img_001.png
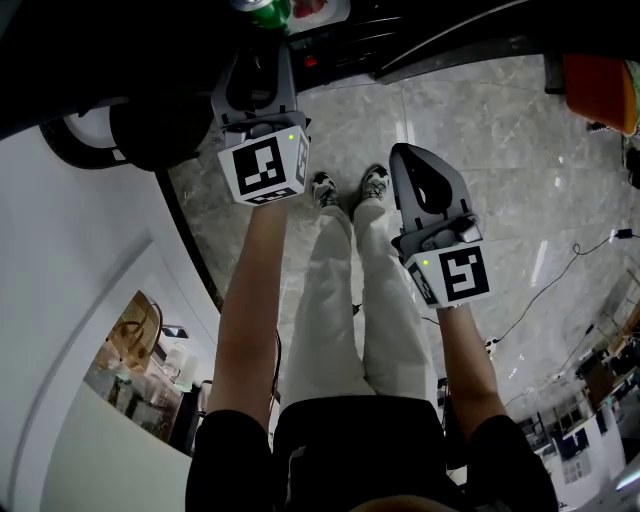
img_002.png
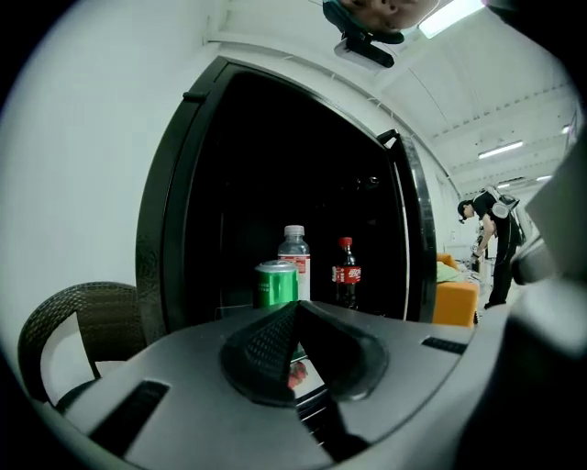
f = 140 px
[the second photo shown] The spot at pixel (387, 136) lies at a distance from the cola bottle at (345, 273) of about 12 inches.
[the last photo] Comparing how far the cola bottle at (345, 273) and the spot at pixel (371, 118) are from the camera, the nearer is the cola bottle at (345, 273).
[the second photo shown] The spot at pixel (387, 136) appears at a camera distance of 9 inches.
